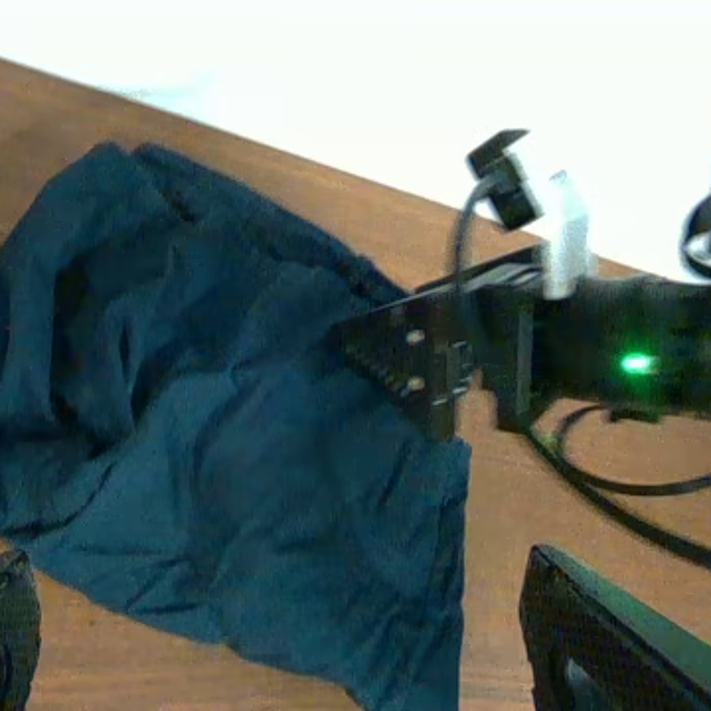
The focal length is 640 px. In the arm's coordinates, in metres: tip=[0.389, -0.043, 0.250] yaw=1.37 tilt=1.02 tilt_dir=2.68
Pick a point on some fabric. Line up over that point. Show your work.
Fabric: pixel (157, 435)
Where the gripper would land: (67, 671)
Gap right in the image ≈ 0.018 m
Gap up in the image ≈ 0.099 m
Image right, in the arm's axes = (cos(yaw), sin(yaw)) = (cos(1.37), sin(1.37)) = (0.199, 0.980)
Image up, in the arm's axes = (-sin(yaw), cos(yaw)) = (-0.980, 0.199)
Move = gap right × image right + gap up × image up = 0.018 × (0.199, 0.980) + 0.099 × (-0.980, 0.199) = (-0.093, 0.037) m
New position = tip + move = (0.389, -0.043) + (-0.093, 0.037) = (0.296, -0.006) m
Length of the move = √((-0.093)² + 0.037²) = 0.100 m
Lined up already (within 0.02 m)? 0.100 ≥ 0.02, so no
